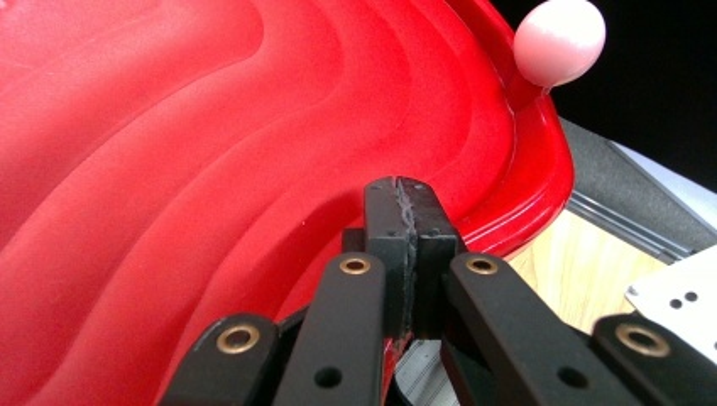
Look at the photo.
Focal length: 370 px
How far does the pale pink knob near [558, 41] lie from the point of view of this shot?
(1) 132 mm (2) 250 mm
1
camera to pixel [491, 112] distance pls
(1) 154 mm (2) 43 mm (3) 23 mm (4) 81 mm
1
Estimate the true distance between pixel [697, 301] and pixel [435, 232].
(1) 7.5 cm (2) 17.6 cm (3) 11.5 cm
2
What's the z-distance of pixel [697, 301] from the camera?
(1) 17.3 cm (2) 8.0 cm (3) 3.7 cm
1
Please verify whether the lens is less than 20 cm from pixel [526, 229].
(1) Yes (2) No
1
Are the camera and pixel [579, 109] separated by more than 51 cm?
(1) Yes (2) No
1
